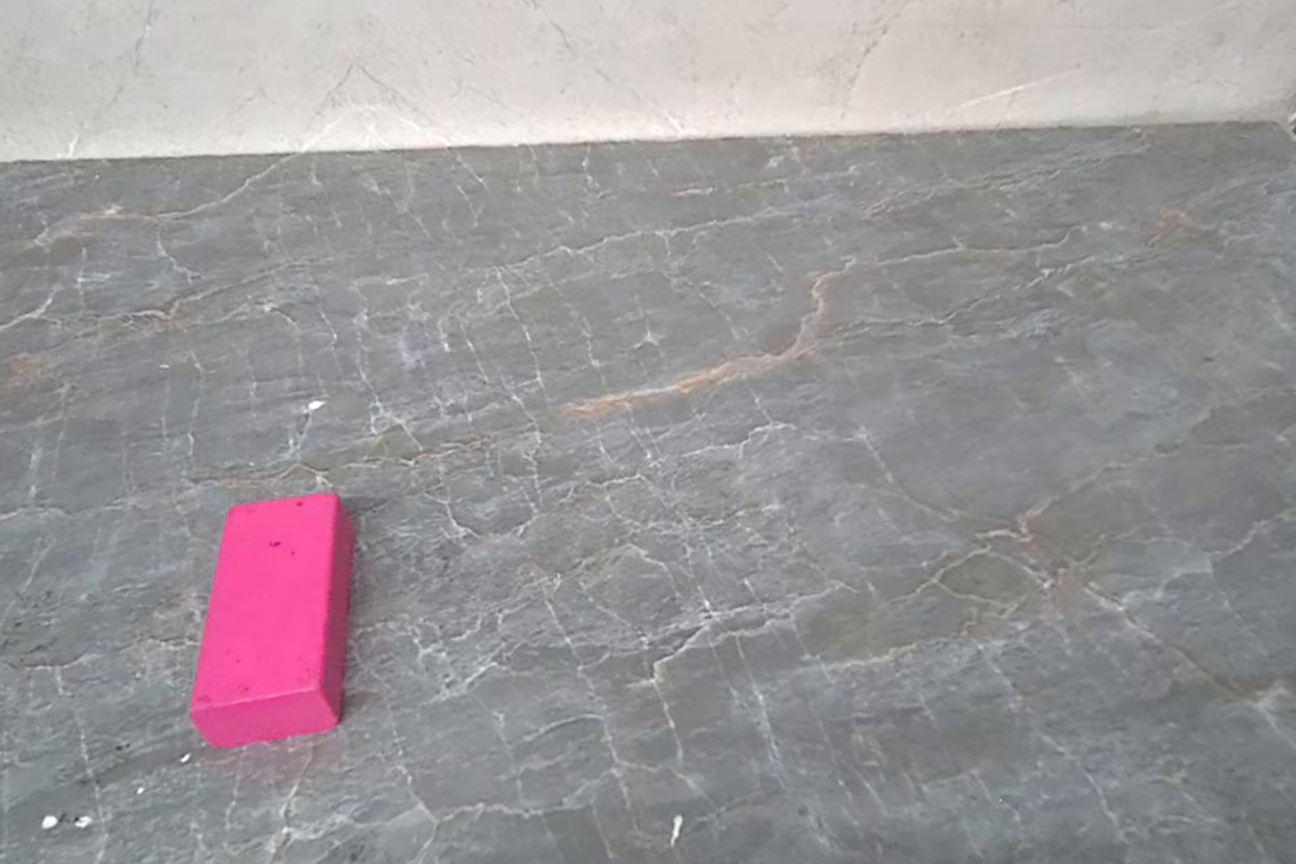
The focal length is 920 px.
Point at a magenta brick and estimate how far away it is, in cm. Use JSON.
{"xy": [268, 680], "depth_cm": 20.6}
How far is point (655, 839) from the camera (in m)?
0.20
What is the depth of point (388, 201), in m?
0.37
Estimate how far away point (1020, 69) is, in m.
0.41
